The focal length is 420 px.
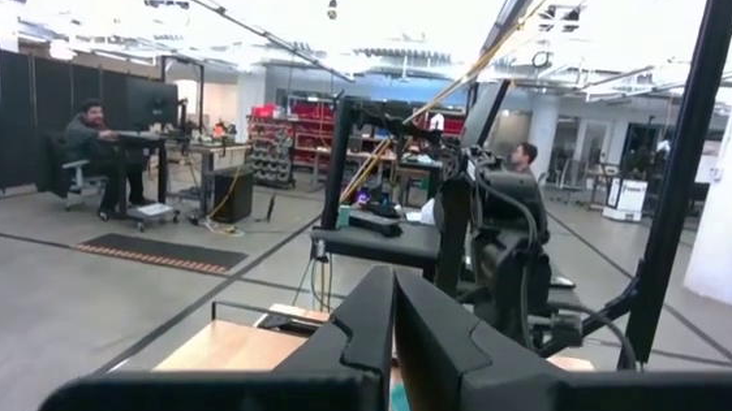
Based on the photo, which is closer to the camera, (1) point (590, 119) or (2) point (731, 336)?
(2) point (731, 336)

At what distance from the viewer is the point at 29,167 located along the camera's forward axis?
4.74m

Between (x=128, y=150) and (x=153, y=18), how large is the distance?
1.96 m

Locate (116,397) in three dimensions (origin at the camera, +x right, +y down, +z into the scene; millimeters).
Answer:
(-21, 16, 34)

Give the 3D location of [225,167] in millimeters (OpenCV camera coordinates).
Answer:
(-1627, -446, 4858)

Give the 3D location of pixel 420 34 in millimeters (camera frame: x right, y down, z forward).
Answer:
(663, -2113, 5245)

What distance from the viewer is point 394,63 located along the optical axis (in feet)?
17.89

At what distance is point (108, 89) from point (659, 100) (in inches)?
266.06

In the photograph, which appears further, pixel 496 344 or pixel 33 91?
pixel 33 91

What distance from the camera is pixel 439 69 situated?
17.892 ft

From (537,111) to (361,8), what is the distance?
254.5 centimetres

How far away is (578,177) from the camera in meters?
5.63

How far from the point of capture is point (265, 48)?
17.977 feet

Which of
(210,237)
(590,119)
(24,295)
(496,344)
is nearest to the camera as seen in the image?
(496,344)

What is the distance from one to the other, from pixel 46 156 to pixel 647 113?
7.16 m

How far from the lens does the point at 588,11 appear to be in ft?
16.54

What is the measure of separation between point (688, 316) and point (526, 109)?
2.96 m

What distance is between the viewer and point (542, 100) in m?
5.37

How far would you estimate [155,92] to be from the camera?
4728 mm

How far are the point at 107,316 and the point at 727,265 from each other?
4784mm

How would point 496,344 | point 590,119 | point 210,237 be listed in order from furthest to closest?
1. point 590,119
2. point 210,237
3. point 496,344

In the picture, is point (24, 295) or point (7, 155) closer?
point (24, 295)

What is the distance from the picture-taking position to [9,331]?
91.60 inches
